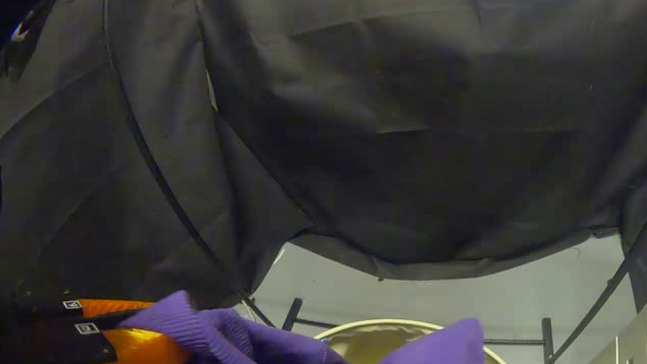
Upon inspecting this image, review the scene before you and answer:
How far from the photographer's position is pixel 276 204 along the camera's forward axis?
3.912 ft

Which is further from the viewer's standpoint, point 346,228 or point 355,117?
point 346,228

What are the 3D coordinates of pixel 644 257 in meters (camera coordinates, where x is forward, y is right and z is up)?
(0.749, 1.182, -0.287)

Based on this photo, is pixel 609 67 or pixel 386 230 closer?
pixel 609 67

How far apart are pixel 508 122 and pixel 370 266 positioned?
2.558 ft

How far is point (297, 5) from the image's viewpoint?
73.6cm

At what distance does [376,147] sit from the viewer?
0.875 m

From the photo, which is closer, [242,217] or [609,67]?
[609,67]

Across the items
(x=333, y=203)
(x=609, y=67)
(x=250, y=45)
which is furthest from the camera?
(x=333, y=203)

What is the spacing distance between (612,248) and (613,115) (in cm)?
73.2

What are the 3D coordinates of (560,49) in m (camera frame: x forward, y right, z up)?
(0.551, 0.494, 0.382)

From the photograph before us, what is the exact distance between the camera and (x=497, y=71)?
63.0 cm

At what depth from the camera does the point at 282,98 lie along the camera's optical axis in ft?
2.878

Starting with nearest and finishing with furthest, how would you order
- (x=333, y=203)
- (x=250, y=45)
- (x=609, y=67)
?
1. (x=609, y=67)
2. (x=250, y=45)
3. (x=333, y=203)

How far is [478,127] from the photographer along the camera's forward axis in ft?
2.397

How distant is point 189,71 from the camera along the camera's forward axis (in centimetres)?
94.3

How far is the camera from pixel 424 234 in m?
1.016

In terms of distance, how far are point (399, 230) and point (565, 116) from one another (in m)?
0.654

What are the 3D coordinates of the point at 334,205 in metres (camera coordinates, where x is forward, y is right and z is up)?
(1.075, 0.035, -0.088)

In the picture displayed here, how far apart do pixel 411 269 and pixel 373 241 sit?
196mm

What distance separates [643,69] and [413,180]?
0.765 m

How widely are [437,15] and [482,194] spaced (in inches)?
22.66

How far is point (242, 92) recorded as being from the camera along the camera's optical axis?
0.948 meters
